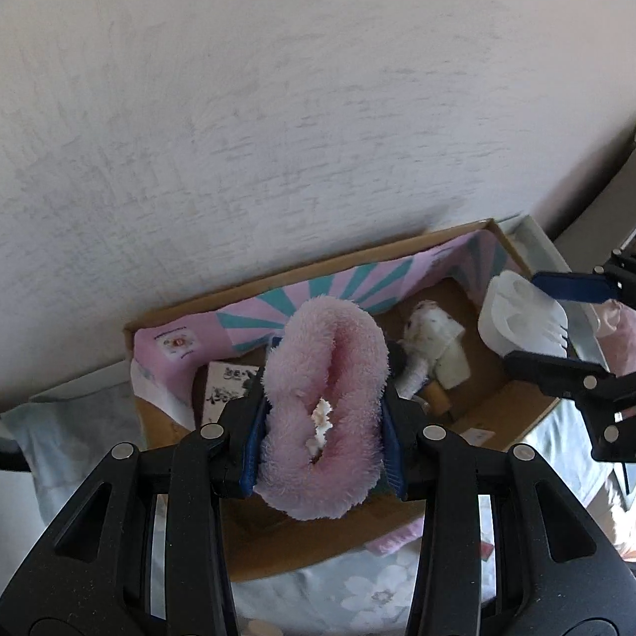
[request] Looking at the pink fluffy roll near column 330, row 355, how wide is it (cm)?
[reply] Approximately 3.4 cm.
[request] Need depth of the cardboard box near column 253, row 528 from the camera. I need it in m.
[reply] Close to 0.197 m.
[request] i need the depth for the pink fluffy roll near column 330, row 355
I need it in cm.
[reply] About 10.8 cm from the camera.
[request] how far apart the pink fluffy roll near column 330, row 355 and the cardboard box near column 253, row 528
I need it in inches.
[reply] ~7.8 in
